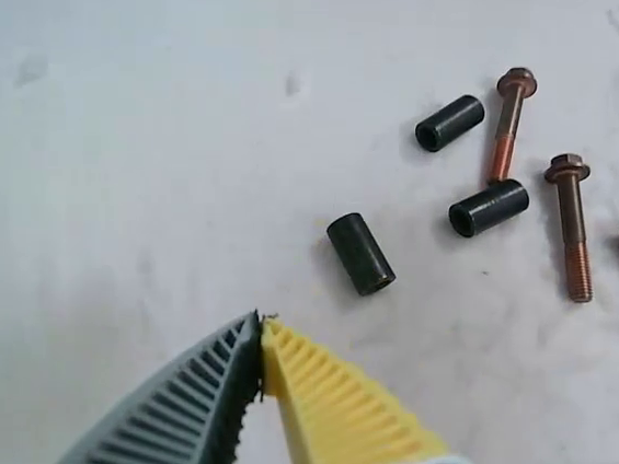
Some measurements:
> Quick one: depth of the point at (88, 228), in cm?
23.1 cm.
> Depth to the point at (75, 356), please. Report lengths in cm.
20.4 cm.
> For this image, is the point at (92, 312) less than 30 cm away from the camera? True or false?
True.
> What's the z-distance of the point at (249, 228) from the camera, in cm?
23.7 cm.
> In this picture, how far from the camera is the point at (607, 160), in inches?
10.7 in.
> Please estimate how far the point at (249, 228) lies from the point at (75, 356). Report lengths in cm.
9.3 cm.
